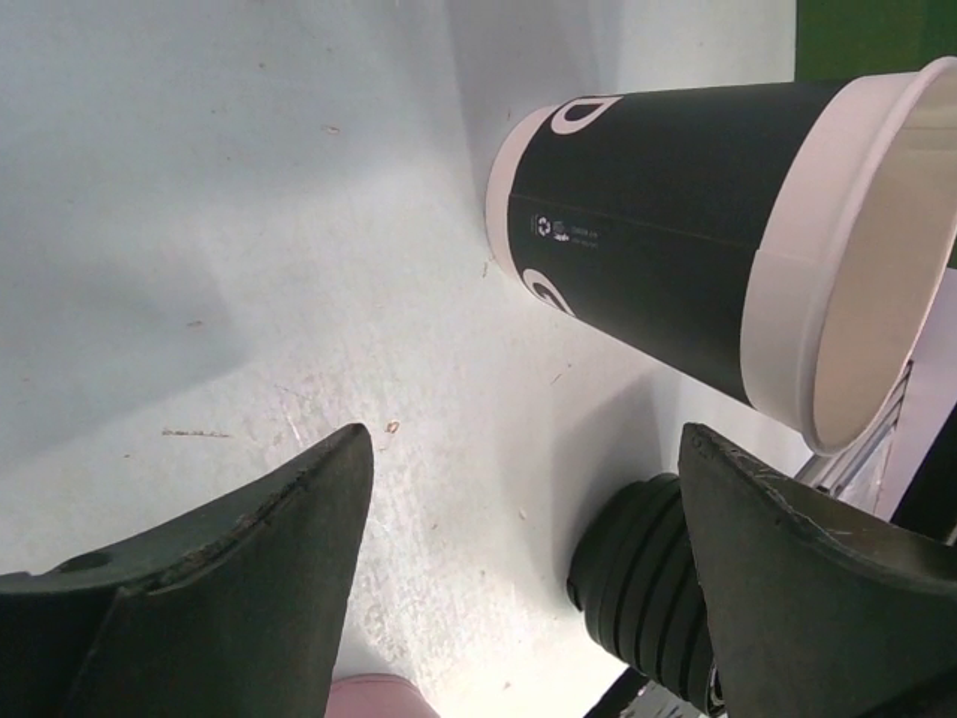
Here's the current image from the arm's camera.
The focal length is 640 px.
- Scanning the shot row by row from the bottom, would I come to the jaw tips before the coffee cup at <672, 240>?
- yes
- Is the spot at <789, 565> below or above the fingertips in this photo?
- below
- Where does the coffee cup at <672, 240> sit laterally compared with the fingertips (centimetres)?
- 3 centimetres right
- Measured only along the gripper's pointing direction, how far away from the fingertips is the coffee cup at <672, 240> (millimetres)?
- 29 millimetres
